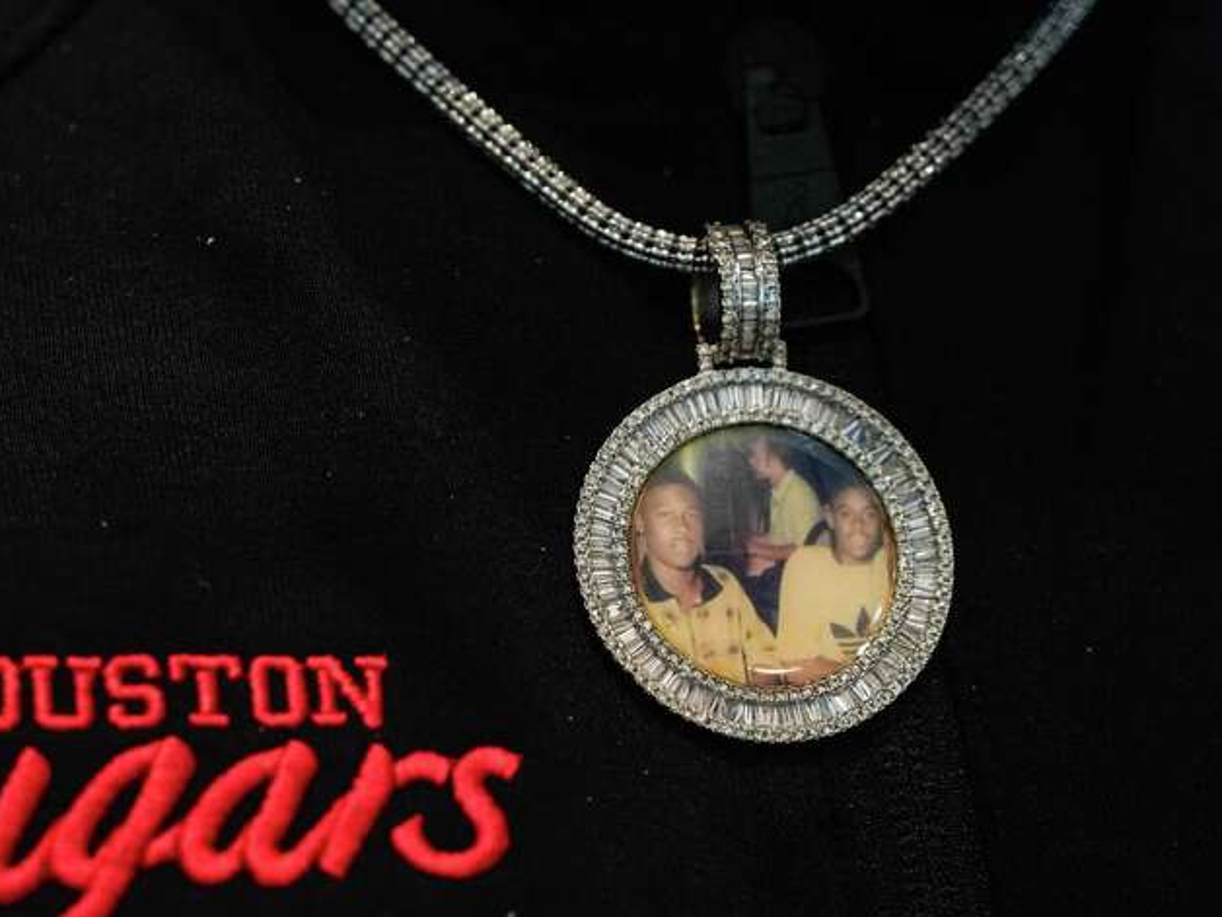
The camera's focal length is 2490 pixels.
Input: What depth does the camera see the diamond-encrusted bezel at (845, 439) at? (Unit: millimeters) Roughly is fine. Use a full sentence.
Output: From the viewpoint of this photo, the diamond-encrusted bezel at (845, 439) is 268 mm away.
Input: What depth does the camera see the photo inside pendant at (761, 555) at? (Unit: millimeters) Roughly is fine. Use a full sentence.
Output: From the viewpoint of this photo, the photo inside pendant at (761, 555) is 265 mm away.
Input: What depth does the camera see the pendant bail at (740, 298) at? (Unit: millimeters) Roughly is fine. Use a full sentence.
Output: From the viewpoint of this photo, the pendant bail at (740, 298) is 271 mm away.
